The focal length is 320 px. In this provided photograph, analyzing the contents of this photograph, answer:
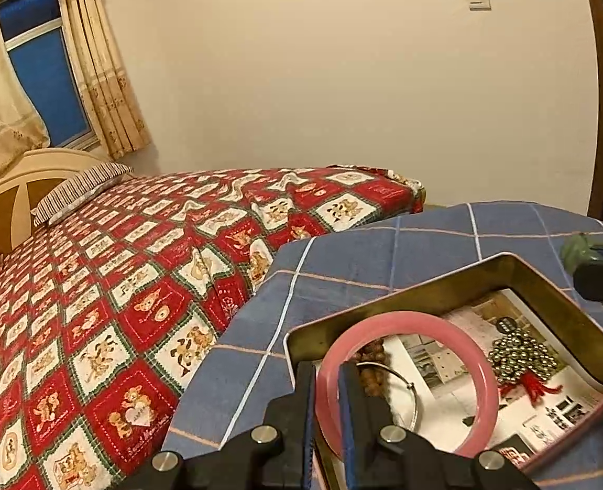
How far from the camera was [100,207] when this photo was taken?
1.157 metres

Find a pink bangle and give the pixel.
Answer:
(473, 355)

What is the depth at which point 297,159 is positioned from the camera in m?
1.830

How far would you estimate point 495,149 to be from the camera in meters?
1.090

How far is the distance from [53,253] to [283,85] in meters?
1.344

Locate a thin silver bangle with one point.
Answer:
[413,392]

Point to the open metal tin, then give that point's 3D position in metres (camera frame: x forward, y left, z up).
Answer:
(577, 309), at (0.156, -0.186, -0.037)

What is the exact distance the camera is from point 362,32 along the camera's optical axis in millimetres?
1164

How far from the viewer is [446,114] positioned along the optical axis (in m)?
1.155

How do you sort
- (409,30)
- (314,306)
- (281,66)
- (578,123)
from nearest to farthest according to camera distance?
(314,306) < (578,123) < (409,30) < (281,66)

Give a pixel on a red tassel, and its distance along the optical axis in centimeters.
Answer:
(532, 384), 16.2 centimeters

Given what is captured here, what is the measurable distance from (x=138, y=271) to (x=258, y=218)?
0.668ft

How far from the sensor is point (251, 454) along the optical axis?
0.216ft

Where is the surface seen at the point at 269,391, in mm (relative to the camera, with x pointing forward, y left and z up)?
(220, 25, -107)

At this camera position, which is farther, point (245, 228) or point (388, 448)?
point (245, 228)

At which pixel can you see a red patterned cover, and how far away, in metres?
[74, 345], 0.325 metres

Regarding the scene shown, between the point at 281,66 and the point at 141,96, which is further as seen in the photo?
the point at 141,96

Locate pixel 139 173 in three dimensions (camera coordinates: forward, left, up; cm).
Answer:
(202.3, 113.6, 53.0)

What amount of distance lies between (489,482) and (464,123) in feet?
4.450

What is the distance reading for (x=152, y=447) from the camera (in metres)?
0.224

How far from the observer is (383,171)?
0.607m

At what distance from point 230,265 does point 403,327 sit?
0.296 metres
